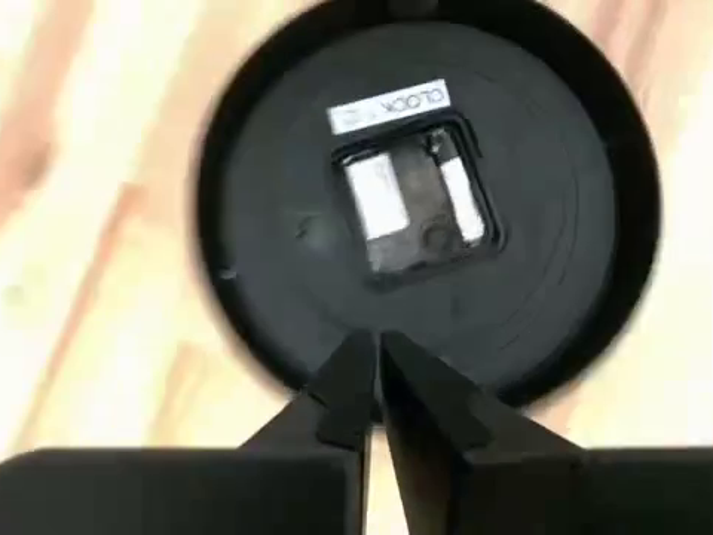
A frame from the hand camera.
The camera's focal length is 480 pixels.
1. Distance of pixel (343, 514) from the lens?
3.6 centimetres
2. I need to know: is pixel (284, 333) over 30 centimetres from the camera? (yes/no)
no
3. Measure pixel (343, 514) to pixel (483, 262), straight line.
22.0 centimetres
